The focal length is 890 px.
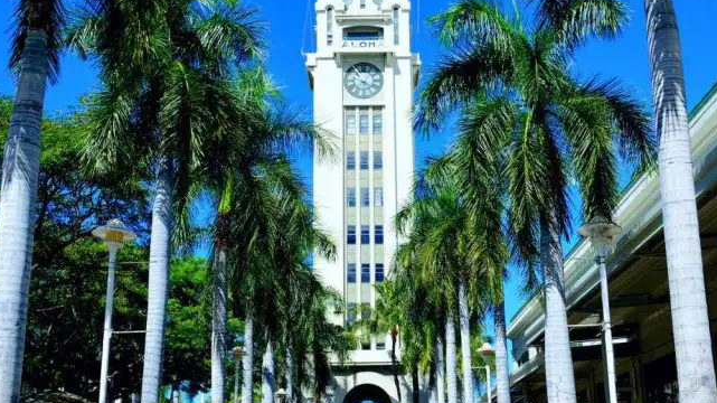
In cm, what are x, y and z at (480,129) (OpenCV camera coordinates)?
(276, -163, 2005)

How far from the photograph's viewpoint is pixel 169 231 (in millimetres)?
20390

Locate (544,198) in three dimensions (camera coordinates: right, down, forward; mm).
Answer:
(3901, -59, 18570)

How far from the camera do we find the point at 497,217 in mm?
23266

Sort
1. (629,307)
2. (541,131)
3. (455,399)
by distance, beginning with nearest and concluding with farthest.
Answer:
1. (541,131)
2. (629,307)
3. (455,399)

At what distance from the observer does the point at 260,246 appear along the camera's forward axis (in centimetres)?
2912

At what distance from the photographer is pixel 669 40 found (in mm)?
12860

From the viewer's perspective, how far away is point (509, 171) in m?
18.8

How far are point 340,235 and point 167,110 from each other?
2206 inches

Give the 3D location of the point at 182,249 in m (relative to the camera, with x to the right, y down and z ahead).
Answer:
(-5.26, 1.43, 26.79)

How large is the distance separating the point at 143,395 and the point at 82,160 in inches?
224

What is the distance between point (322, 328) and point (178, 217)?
28.6 metres

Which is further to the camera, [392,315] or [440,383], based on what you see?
[392,315]

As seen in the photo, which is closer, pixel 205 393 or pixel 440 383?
pixel 440 383

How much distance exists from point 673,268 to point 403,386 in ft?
214

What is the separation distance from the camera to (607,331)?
15.7 m

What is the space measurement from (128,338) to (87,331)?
442 cm

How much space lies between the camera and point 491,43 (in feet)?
68.2

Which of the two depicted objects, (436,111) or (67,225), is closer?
(436,111)

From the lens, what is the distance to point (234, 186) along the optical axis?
26467 mm

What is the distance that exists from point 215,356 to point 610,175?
44.2 ft

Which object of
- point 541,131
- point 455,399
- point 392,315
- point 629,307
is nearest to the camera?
point 541,131

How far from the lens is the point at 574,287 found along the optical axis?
26.5 meters
